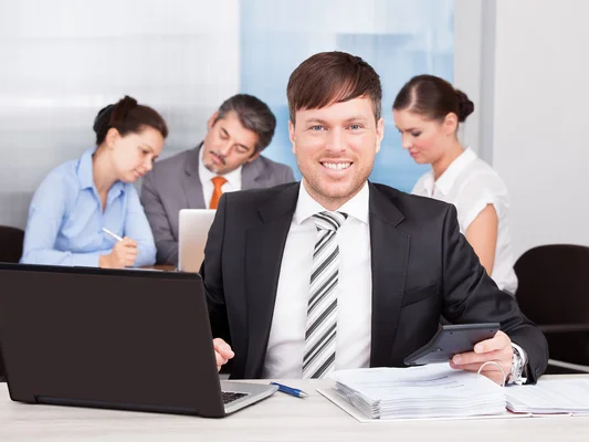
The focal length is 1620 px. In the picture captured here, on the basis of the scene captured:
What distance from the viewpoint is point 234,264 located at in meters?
4.11

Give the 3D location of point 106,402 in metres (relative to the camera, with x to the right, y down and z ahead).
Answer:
(-0.37, 0.36, 3.16)

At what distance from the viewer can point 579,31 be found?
8813mm

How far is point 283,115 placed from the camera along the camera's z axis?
30.1ft

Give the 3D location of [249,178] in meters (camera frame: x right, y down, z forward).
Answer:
(-0.24, -0.22, 8.49)

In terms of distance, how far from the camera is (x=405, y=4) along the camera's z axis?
30.1 feet

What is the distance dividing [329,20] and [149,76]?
3.54ft

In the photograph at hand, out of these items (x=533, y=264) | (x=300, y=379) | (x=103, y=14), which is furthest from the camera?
(x=103, y=14)

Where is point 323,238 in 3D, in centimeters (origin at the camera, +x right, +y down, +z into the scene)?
(7, 4, 407)

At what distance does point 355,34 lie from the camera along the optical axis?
30.1 feet

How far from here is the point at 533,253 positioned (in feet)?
23.9

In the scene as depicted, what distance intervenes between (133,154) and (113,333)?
480 cm

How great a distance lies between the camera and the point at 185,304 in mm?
2928

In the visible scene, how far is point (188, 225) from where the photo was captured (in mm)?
6122

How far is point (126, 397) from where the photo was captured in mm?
3123

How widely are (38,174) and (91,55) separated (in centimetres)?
70

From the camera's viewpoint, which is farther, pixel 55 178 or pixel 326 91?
pixel 55 178

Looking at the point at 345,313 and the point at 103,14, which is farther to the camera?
the point at 103,14

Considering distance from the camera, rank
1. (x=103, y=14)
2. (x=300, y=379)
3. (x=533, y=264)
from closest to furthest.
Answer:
1. (x=300, y=379)
2. (x=533, y=264)
3. (x=103, y=14)

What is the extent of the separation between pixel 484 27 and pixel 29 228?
313cm

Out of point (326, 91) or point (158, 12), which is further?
point (158, 12)

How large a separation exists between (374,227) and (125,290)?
1.24 m

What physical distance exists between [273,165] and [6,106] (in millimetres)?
1476
